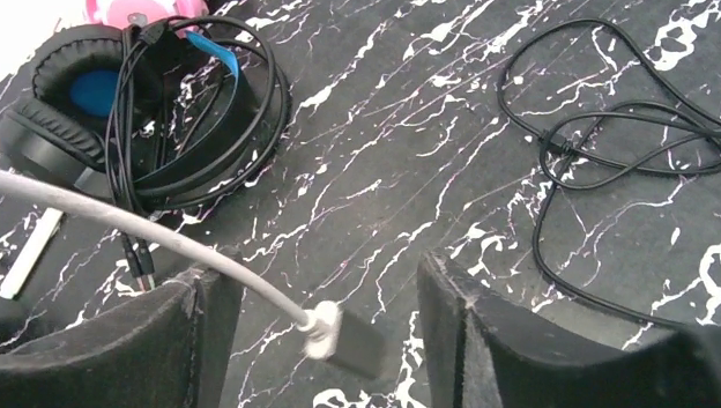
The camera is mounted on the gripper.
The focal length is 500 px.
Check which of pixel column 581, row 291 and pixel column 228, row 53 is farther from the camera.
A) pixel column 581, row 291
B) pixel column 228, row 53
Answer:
B) pixel column 228, row 53
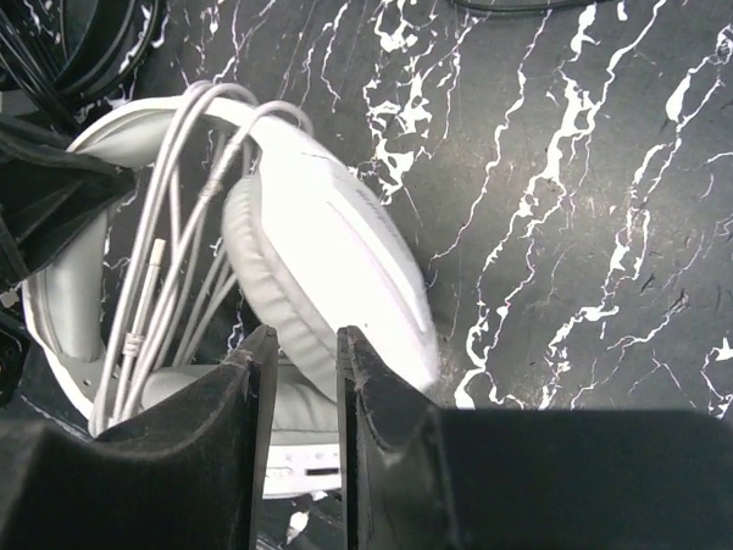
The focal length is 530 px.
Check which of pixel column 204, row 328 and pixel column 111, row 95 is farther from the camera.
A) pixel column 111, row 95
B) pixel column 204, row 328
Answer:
A) pixel column 111, row 95
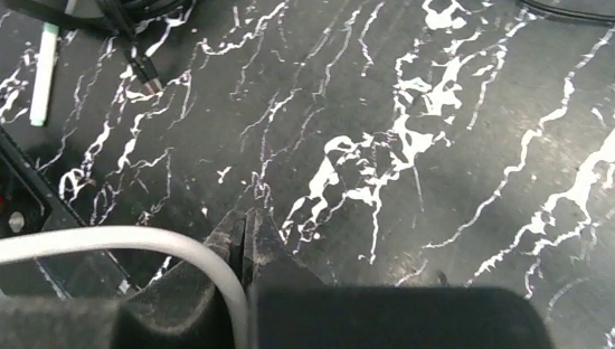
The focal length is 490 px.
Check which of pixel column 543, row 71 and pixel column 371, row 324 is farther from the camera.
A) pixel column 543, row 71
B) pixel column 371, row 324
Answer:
A) pixel column 543, row 71
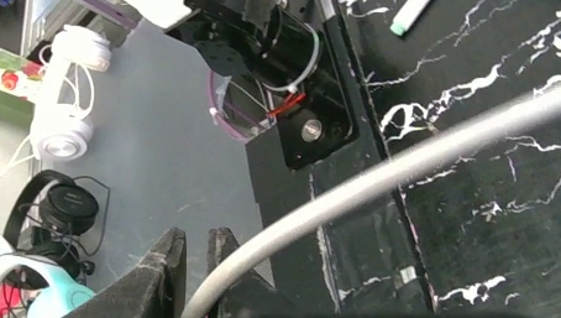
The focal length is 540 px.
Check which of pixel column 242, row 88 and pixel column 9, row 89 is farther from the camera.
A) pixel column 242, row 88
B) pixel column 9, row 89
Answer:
B) pixel column 9, row 89
